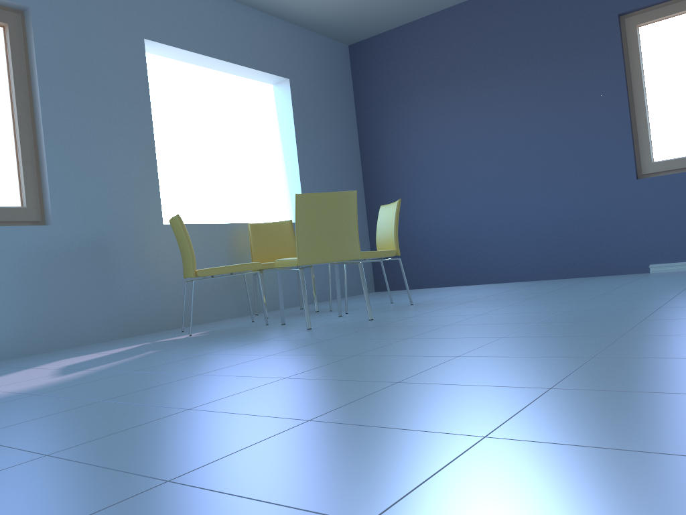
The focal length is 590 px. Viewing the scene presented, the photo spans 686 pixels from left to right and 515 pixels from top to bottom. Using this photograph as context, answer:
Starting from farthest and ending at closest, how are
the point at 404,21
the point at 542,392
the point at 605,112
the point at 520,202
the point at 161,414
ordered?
the point at 404,21
the point at 520,202
the point at 605,112
the point at 161,414
the point at 542,392

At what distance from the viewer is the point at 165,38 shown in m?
4.17

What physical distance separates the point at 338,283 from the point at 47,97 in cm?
201

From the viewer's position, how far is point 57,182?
345cm

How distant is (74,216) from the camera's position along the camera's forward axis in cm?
352

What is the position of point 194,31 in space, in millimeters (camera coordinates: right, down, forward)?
(-1097, -1671, 4390)

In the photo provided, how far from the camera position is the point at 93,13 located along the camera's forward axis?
12.3 feet

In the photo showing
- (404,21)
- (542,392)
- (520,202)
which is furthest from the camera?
(404,21)

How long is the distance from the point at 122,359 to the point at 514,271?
3499 millimetres

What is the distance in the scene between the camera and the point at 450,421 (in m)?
1.12

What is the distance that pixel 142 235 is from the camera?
3872mm

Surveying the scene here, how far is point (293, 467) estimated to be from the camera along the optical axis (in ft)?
3.13

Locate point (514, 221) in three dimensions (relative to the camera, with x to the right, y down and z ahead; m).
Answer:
(1.46, -0.31, 5.08)

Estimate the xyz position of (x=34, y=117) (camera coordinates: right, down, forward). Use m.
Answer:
(-1.79, -0.81, 3.46)

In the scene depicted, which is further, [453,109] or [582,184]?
[453,109]

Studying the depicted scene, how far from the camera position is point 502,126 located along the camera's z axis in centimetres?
510

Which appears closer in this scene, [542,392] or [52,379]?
[542,392]

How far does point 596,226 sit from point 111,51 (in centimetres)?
375

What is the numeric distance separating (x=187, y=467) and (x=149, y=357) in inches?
67.3

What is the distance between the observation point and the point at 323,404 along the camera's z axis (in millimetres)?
1361

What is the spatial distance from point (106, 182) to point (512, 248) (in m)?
3.27

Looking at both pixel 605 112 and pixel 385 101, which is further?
pixel 385 101

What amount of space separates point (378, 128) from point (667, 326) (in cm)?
424
